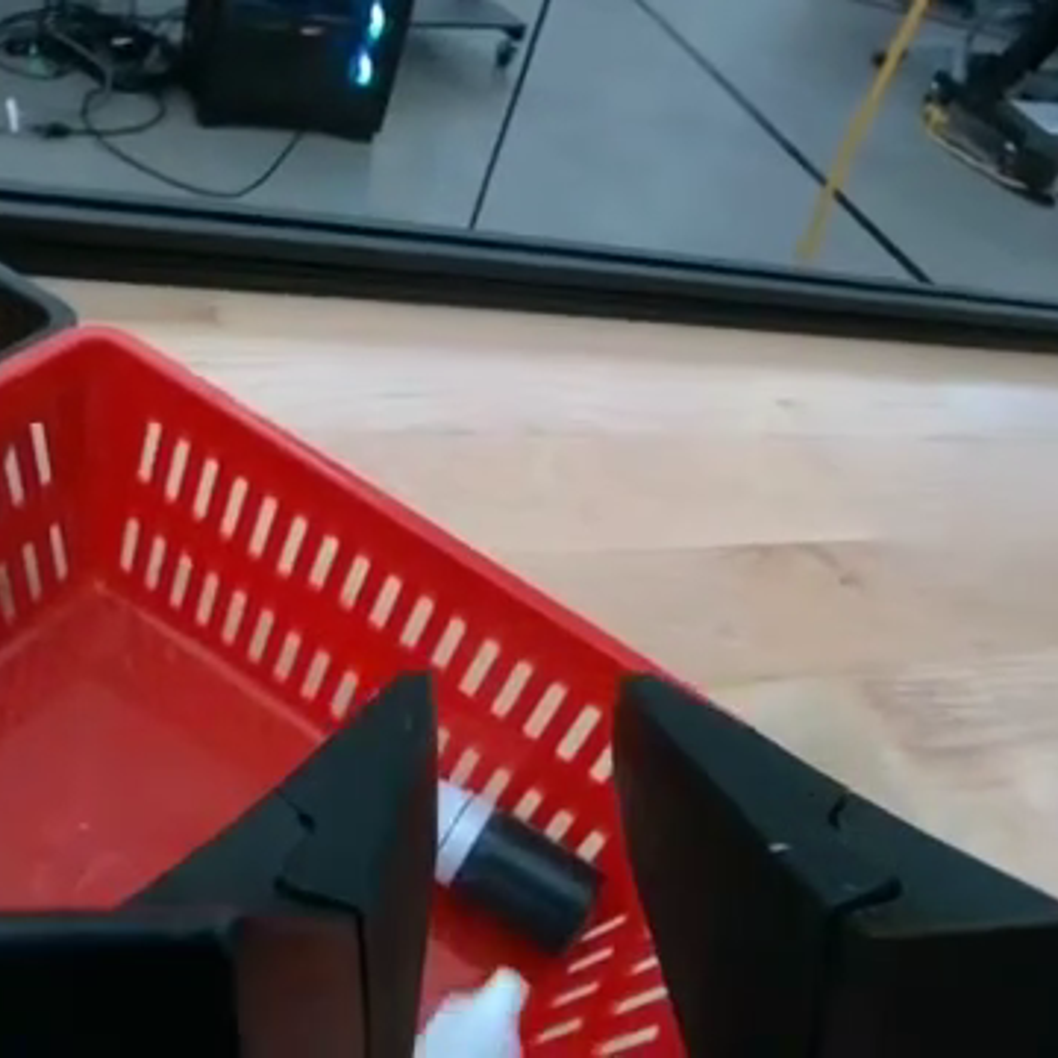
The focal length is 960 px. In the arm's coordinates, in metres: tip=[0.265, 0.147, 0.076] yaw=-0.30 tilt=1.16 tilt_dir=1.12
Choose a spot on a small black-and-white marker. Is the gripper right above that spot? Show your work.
Small black-and-white marker: at (501, 865)
Spot straight below the gripper: (330, 975)
Error right in the image: about 0.025 m
Error up in the image: about 0.014 m
Image right, in the arm's axes = (cos(yaw), sin(yaw)) = (cos(-0.30), sin(-0.30)) = (0.955, -0.296)
Image up, in the arm's axes = (-sin(yaw), cos(yaw)) = (0.296, 0.955)
Move = error right * image right + error up * image up = 0.025 * (0.955, -0.296) + 0.014 * (0.296, 0.955) = (0.028, 0.006) m
Goal = tip + move = (0.265, 0.147) + (0.028, 0.006) = (0.293, 0.153) m
Distance to move = sqrt(0.028^2 + 0.006^2) = 0.029 m
Lined up (within 0.02 m)? 0.029 >= 0.02, so no
